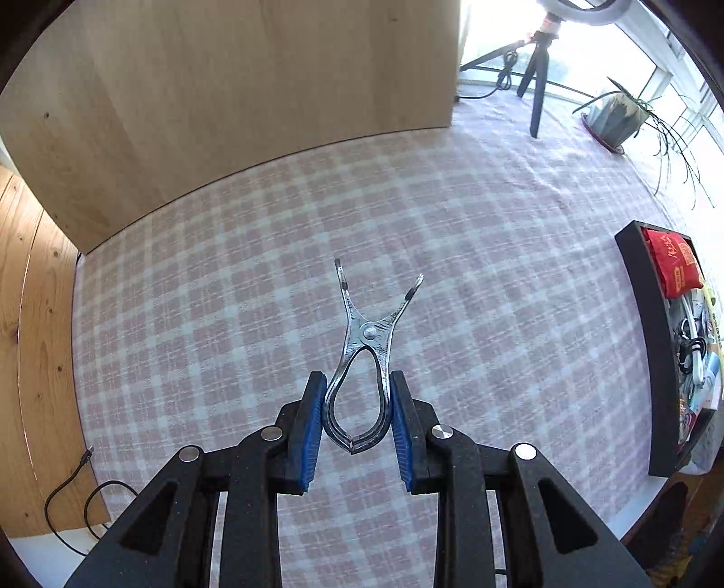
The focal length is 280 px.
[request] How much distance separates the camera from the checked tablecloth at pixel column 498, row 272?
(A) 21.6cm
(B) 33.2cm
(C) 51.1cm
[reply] (A) 21.6cm
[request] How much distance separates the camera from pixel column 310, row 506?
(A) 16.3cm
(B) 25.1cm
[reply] (A) 16.3cm
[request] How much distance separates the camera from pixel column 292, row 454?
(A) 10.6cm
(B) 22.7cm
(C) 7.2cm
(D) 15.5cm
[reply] (C) 7.2cm
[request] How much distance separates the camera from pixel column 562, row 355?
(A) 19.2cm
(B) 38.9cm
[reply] (A) 19.2cm
